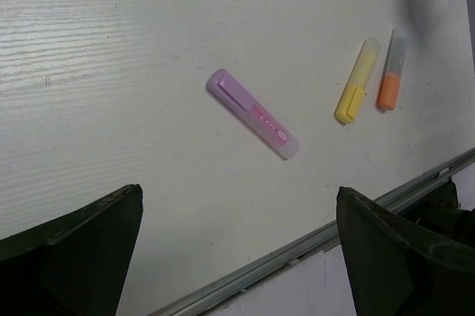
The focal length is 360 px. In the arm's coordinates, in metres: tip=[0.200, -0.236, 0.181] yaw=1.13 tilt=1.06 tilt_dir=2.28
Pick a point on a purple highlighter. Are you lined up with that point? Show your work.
Purple highlighter: at (223, 85)
Spot straight below the gripper: (123, 180)
Error right in the image ≈ 0.081 m
Error up in the image ≈ 0.084 m
Image right, in the arm's axes = (cos(yaw), sin(yaw)) = (cos(1.13), sin(1.13)) = (0.427, 0.904)
Image up, in the arm's axes = (-sin(yaw), cos(yaw)) = (-0.904, 0.427)
Move = error right * image right + error up * image up = 0.081 * (0.427, 0.904) + 0.084 * (-0.904, 0.427) = (-0.041, 0.109) m
Goal = tip + move = (0.200, -0.236) + (-0.041, 0.109) = (0.159, -0.127) m
Length of the move = sqrt((-0.041)^2 + 0.109^2) = 0.116 m
Lined up (within 0.02 m)? 0.116 >= 0.02, so no
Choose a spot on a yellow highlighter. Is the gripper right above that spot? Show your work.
Yellow highlighter: at (351, 99)
Spot straight below the gripper: (123, 180)
Error right in the image ≈ 0.252 m
Error up in the image ≈ 0.091 m
Image right, in the arm's axes = (cos(yaw), sin(yaw)) = (cos(1.13), sin(1.13)) = (0.427, 0.904)
Image up, in the arm's axes = (-sin(yaw), cos(yaw)) = (-0.904, 0.427)
Move = error right * image right + error up * image up = 0.252 * (0.427, 0.904) + 0.091 * (-0.904, 0.427) = (0.025, 0.267) m
Goal = tip + move = (0.200, -0.236) + (0.025, 0.267) = (0.225, 0.031) m
Length of the move = sqrt(0.025^2 + 0.267^2) = 0.268 m
Lined up (within 0.02 m)? 0.268 >= 0.02, so no
